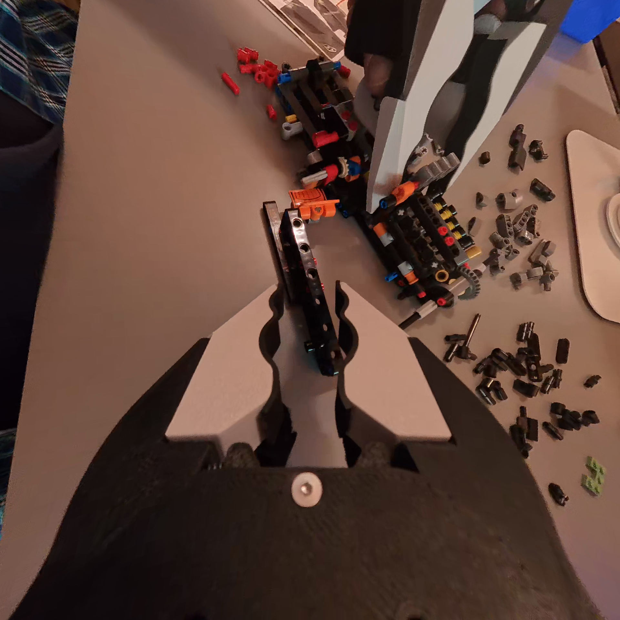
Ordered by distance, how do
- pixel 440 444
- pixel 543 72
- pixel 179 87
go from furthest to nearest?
pixel 543 72 > pixel 179 87 > pixel 440 444

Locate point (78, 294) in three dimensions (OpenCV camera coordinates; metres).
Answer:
(-0.123, -0.008, 0.138)

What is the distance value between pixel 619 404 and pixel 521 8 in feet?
1.015

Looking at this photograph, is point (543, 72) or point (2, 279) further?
point (543, 72)

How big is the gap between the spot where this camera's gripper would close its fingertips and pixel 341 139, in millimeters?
104

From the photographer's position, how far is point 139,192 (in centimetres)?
15.7

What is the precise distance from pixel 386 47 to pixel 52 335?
22.0 cm

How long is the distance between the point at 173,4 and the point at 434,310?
0.972 feet

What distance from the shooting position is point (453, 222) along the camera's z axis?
0.182m

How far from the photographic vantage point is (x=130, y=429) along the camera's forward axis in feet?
0.207

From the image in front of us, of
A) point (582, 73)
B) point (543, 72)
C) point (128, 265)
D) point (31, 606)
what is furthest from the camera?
point (582, 73)

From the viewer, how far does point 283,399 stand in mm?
156

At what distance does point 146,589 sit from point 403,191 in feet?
0.585

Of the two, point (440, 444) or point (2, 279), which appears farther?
point (2, 279)

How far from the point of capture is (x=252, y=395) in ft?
0.237

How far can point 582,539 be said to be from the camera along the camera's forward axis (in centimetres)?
19.4

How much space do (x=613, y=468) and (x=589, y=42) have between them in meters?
0.545

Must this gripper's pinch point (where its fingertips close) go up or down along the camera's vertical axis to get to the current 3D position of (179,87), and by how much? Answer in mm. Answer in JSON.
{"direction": "up", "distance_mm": 137}

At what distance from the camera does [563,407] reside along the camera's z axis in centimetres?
20.6

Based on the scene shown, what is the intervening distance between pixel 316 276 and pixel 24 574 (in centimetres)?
18.9

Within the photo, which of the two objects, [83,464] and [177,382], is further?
[83,464]

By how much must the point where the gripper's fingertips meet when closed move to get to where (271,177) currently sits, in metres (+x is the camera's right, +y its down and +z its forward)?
(-0.028, -0.079, 0.032)

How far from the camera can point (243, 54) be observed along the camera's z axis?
0.622 feet

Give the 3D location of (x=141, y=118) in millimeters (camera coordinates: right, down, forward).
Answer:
(-108, -122, 166)

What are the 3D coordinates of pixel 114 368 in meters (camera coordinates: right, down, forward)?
(-0.102, 0.031, 0.136)

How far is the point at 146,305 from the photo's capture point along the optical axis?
14.6cm

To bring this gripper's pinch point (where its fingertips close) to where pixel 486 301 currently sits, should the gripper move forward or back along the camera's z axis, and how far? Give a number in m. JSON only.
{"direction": "forward", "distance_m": 0.064}
